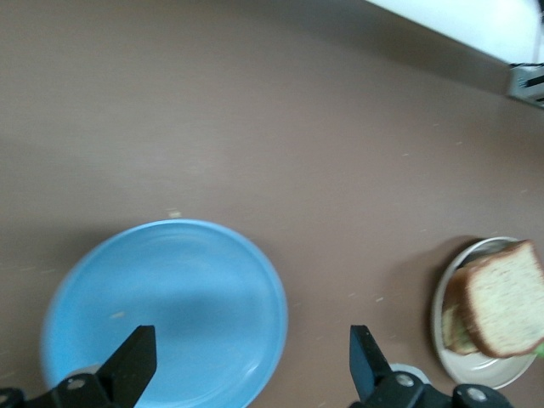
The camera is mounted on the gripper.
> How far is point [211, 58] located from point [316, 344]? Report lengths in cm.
~31.8 centimeters
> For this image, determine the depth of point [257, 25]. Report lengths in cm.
It's 32.9 centimeters away.
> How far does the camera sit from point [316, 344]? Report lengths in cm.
36.4 centimeters from the camera.
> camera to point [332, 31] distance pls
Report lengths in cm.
That's 35.7 centimeters.
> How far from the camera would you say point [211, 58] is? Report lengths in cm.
Somewhere near 31.6 centimeters.
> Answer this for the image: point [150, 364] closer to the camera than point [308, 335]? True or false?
True.
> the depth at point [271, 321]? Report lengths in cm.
Roughly 32.5 centimeters from the viewpoint.
